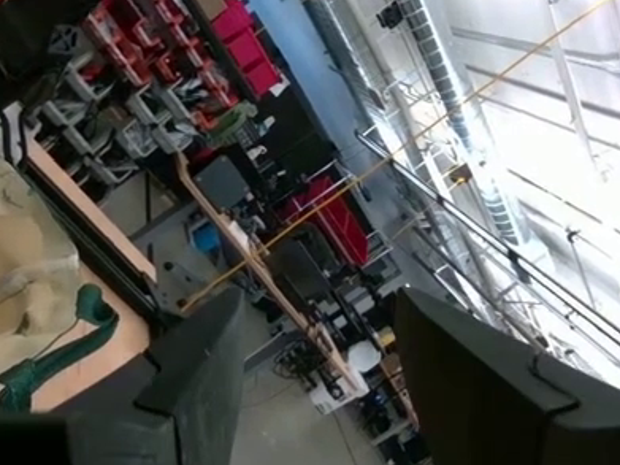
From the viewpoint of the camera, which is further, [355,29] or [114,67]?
[355,29]

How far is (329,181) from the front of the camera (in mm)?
5067

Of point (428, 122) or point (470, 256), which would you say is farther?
point (470, 256)

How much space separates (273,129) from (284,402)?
2450 mm

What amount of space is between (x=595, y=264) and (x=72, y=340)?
518.8 centimetres

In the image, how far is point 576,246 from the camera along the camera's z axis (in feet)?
15.689

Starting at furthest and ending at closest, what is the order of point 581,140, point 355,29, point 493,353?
point 355,29 > point 581,140 > point 493,353

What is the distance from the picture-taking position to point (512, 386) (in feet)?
0.219

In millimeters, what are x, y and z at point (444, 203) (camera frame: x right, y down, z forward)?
(1407, -304, 5520)

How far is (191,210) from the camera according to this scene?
2.599 m

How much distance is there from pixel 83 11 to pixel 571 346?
18.269 ft

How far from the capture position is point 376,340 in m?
5.315

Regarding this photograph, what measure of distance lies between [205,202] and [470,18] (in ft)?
9.747

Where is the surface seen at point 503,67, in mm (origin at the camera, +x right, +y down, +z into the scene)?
(1547, -1331, 4208)

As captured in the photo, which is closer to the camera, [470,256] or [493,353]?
[493,353]

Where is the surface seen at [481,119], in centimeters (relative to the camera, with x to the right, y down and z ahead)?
(159.3, -105.9, 490.4)

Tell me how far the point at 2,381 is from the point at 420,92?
16.712ft

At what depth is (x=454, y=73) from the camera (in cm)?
447.2

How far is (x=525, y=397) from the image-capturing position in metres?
0.064

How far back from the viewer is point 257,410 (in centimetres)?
363.2

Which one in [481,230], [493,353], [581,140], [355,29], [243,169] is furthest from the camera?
[481,230]

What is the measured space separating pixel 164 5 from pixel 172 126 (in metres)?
0.494

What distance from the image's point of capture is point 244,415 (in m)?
3.357
